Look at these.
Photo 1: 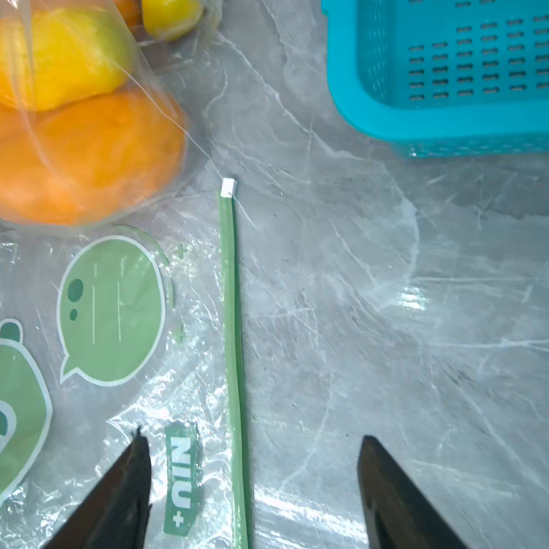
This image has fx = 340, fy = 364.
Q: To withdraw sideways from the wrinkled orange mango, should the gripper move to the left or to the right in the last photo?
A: right
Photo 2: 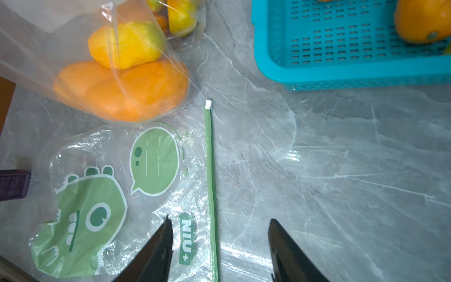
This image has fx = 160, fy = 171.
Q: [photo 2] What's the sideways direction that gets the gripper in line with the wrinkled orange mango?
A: left
